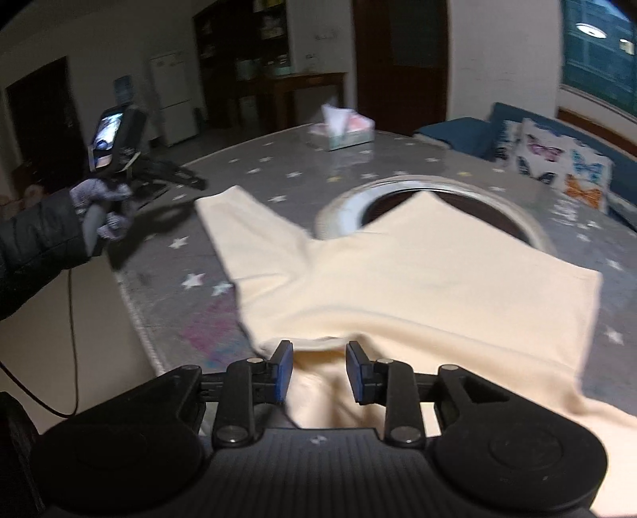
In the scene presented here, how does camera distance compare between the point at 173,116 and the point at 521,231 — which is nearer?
the point at 521,231

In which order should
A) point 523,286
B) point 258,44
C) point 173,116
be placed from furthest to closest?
point 173,116 > point 258,44 > point 523,286

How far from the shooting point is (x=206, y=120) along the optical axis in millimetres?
4017

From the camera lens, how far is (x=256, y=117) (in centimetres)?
371.6

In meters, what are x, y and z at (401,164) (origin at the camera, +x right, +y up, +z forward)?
(0.158, 0.209, 0.518)

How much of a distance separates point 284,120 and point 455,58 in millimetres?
1355

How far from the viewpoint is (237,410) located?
65mm

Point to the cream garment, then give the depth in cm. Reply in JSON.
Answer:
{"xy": [398, 279], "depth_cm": 28.0}

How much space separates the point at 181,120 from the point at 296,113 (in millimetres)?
1881

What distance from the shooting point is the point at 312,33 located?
2085 millimetres

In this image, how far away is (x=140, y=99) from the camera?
10.389 ft

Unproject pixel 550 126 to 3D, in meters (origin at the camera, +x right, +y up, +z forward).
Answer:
(1.305, 0.838, 1.118)

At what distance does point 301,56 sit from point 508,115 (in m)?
2.03

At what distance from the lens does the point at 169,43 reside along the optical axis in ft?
9.62

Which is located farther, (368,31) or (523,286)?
(368,31)

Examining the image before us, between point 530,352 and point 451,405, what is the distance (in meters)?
0.19

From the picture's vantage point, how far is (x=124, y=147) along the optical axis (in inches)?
9.93

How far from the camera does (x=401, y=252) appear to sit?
31.1cm
